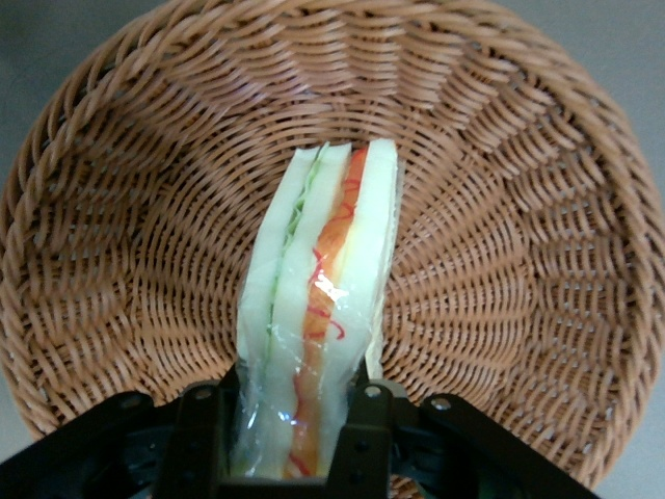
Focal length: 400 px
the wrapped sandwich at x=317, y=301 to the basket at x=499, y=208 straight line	11.4 centimeters
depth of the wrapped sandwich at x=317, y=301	13.8 centimeters
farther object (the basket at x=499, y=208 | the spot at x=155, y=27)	the basket at x=499, y=208
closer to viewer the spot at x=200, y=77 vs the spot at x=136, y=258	the spot at x=200, y=77
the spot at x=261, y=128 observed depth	19.4 centimeters
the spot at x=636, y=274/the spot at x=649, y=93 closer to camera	the spot at x=636, y=274
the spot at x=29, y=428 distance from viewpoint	18.9 centimeters
